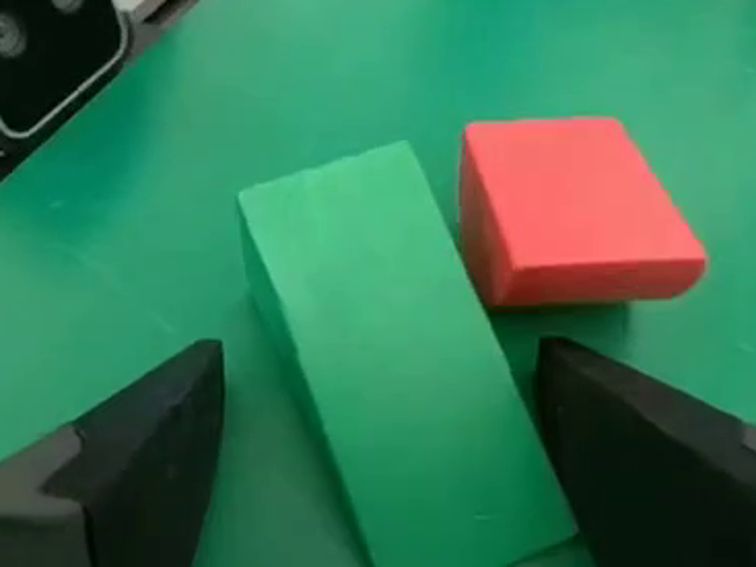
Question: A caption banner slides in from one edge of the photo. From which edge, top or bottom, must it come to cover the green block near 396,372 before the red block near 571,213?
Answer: bottom

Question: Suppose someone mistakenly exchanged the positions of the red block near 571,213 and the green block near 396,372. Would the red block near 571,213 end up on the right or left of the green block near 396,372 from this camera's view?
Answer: left

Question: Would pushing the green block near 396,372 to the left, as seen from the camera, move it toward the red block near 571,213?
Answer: no

